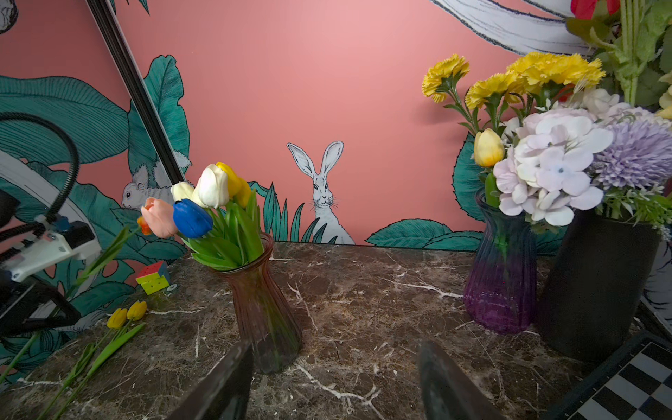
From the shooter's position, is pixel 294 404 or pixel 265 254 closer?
pixel 265 254

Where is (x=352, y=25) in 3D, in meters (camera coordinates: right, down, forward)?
(0.035, -0.370, 0.519)

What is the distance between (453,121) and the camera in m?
0.534

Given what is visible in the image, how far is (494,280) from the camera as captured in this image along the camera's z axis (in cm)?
38.6

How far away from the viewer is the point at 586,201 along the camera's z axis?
8.34 inches

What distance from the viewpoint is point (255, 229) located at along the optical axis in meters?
0.340

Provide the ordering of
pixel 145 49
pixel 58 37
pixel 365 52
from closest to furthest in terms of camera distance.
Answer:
pixel 365 52
pixel 58 37
pixel 145 49

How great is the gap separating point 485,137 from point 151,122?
92.1 centimetres

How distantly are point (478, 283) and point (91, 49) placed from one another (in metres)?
1.069

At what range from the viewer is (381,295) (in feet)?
1.710

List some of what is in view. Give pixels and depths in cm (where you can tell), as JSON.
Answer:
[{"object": "white tulips", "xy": [212, 186], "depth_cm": 27.5}, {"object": "purple glass vase", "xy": [501, 283]}, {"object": "ribbed brown glass vase", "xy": [262, 309]}, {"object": "matte black vase", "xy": [598, 283], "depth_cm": 30.4}]

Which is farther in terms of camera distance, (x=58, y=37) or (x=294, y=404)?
(x=58, y=37)

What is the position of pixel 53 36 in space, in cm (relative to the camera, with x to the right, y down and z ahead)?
(-67.9, -38.9, 56.7)

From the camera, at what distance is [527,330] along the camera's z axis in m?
0.402

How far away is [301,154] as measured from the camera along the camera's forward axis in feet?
2.226

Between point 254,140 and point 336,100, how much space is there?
0.907 feet

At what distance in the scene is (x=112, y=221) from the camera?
0.667m

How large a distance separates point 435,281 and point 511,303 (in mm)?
161
